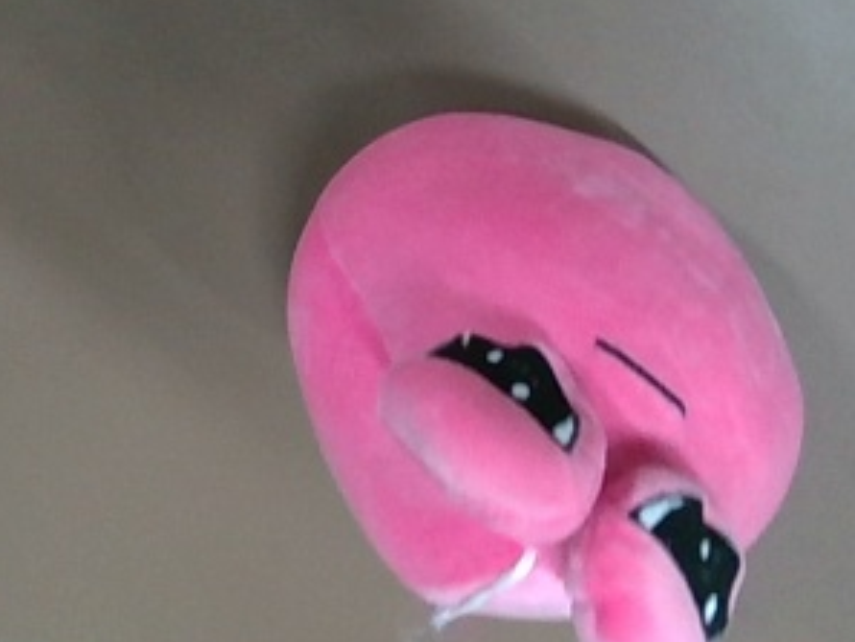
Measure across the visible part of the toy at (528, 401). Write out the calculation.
Actual span ≈ 16.2 cm
Endpoints: (445, 622), (625, 148)
Span in pixels = sqrt((625 - 445)^2 + (622 - 148)^2) = 507 px
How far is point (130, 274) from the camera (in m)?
0.485
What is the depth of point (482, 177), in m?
0.341
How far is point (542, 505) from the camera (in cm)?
25.9
